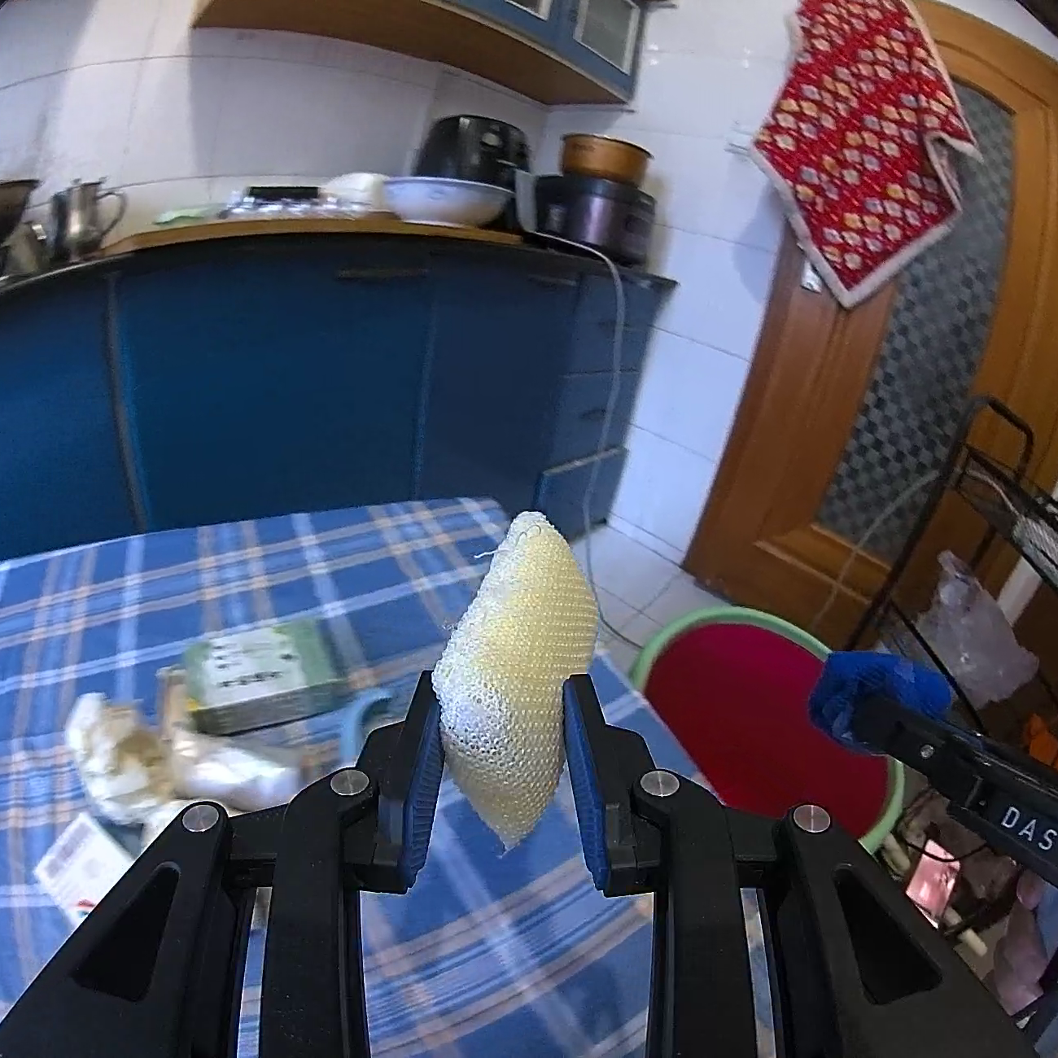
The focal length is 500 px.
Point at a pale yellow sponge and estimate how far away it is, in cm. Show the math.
Location: (528, 630)
Endpoints: (440, 658), (561, 690)
Span in pixels = √((561 − 440)² + (690 − 658)²) = 125 px
Actual span ≈ 2.8 cm
Distance from the camera = focal length × actual span ÷ span in pixels = 500 × 2.8 ÷ 125 = 11.2 cm
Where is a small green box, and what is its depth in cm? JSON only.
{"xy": [270, 674], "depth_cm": 23.8}
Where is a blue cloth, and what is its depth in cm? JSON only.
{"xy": [854, 674], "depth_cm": 15.6}
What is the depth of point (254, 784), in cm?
19.0
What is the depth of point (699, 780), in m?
0.250
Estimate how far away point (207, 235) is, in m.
0.373
